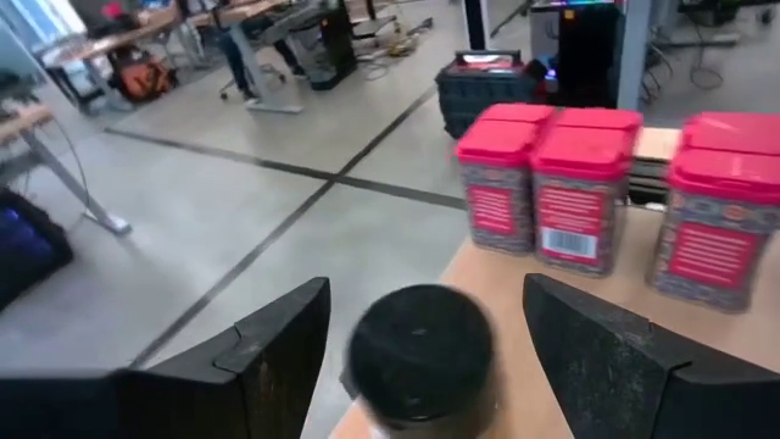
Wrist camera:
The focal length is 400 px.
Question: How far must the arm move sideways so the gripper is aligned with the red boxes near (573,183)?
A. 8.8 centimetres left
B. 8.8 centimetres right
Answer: B

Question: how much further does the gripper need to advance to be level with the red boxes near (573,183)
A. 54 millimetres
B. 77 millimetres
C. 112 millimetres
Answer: C

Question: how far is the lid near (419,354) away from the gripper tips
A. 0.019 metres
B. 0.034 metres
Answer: A

